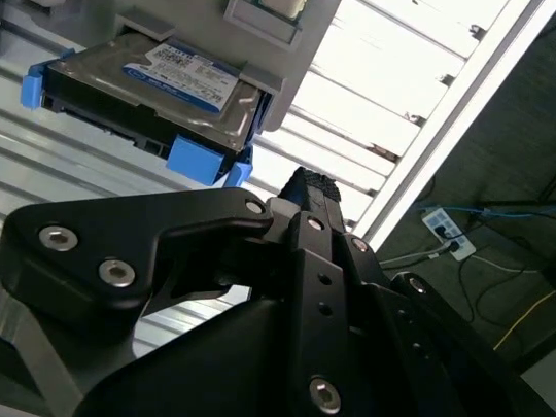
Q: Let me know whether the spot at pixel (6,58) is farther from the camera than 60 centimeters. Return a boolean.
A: false
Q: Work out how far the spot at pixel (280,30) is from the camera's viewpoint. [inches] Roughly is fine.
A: Roughly 12 inches from the viewpoint.
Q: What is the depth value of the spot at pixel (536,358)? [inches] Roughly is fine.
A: Somewhere near 64 inches.
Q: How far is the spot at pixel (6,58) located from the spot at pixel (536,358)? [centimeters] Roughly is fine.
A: Around 197 centimeters.
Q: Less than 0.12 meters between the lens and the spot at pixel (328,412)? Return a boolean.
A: true
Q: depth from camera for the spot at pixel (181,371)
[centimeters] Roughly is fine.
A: The depth is 6 centimeters.
